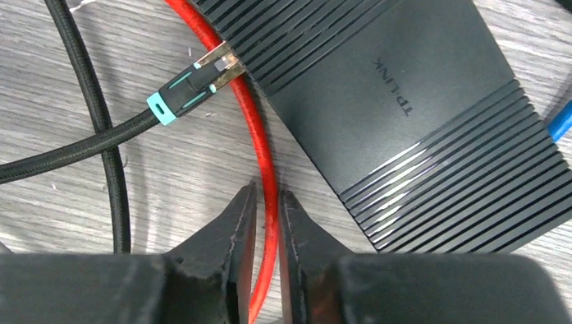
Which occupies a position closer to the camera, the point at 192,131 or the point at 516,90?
the point at 516,90

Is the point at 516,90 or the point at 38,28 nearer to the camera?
the point at 516,90

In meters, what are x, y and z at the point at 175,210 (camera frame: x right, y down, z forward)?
(-0.049, 0.021, 0.155)

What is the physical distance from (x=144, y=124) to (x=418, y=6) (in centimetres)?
9.5

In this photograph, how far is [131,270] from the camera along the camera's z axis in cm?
3.3

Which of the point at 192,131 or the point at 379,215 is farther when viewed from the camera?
the point at 192,131

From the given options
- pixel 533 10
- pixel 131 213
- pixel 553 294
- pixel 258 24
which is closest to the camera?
pixel 553 294

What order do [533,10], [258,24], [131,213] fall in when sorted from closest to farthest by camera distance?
[258,24] < [533,10] < [131,213]

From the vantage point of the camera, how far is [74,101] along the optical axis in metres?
0.141

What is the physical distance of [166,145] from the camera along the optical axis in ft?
0.479

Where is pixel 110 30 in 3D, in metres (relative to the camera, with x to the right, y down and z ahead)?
(-0.068, -0.050, 0.132)

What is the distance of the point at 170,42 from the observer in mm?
134

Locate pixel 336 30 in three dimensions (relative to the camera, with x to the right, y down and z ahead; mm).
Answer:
(15, -39, 106)

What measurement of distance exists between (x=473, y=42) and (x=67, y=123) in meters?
0.152

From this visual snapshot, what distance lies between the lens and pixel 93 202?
0.154 m

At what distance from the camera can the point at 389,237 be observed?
0.122 m

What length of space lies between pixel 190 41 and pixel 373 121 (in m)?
0.075

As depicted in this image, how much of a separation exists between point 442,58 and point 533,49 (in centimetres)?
5.4

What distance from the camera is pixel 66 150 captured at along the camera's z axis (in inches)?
4.71

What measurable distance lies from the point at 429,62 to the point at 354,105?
0.025m

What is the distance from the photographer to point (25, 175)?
120 mm

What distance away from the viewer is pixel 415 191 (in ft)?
0.387
